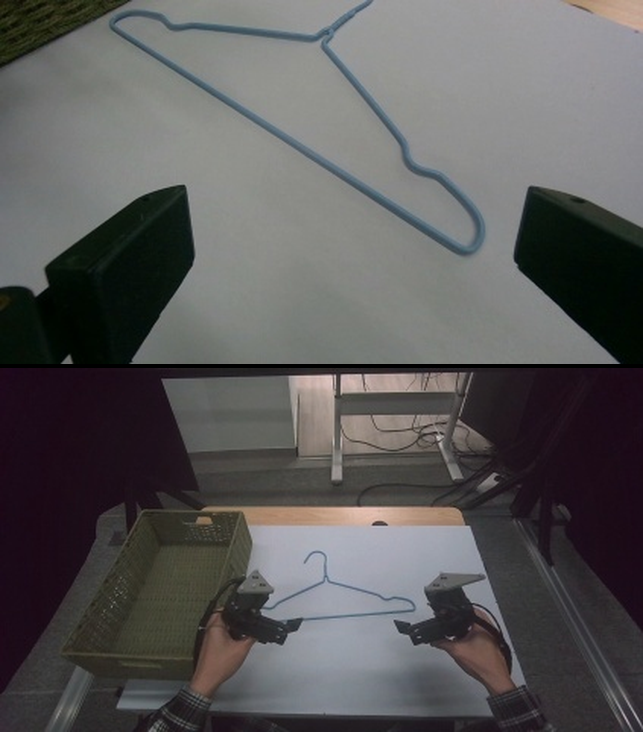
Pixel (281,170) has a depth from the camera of two hundred forty-five millimetres.
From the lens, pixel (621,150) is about two hundred thirty-eight millimetres away.
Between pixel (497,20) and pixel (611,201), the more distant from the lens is pixel (497,20).
